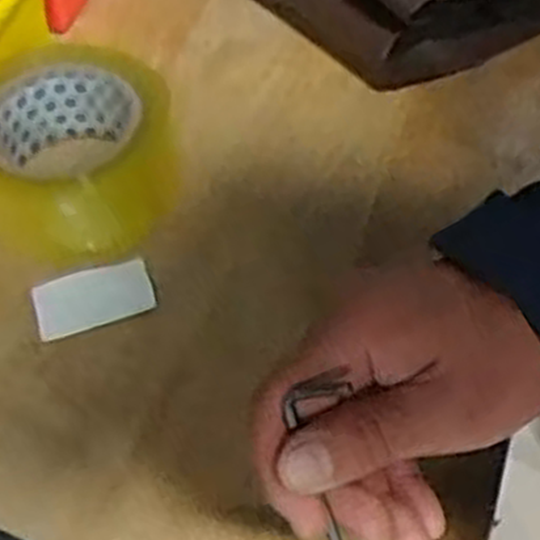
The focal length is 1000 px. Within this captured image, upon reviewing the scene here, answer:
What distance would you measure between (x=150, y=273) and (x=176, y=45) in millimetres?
177

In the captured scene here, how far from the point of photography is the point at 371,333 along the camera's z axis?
13.70 inches

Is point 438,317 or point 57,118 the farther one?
point 57,118

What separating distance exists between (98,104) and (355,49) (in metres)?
0.167

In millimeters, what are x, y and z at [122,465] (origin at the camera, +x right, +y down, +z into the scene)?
(-72, 97, 491)

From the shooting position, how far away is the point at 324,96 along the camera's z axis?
2.082ft

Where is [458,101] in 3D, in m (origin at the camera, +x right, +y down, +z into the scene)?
(0.119, -0.106, 0.629)

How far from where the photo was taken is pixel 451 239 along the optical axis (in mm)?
370

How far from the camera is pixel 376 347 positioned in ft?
1.129

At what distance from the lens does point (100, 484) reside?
48.5 cm

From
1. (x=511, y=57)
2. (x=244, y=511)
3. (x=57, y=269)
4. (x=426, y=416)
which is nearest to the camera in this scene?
(x=426, y=416)

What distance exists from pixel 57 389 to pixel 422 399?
24.5 centimetres

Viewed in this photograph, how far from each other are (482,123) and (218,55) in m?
0.177

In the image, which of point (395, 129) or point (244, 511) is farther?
point (395, 129)

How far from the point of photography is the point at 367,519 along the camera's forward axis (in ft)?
1.163

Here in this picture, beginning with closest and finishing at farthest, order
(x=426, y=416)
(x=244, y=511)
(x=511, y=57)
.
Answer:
(x=426, y=416)
(x=244, y=511)
(x=511, y=57)

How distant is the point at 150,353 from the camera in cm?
53.6

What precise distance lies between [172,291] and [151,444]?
0.307 ft

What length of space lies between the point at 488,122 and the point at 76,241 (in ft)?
0.856

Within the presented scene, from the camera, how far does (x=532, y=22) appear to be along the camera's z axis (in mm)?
662

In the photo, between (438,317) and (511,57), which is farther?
(511,57)

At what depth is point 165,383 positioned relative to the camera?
523 millimetres

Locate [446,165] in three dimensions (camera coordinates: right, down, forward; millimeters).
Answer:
(107, -63, 602)
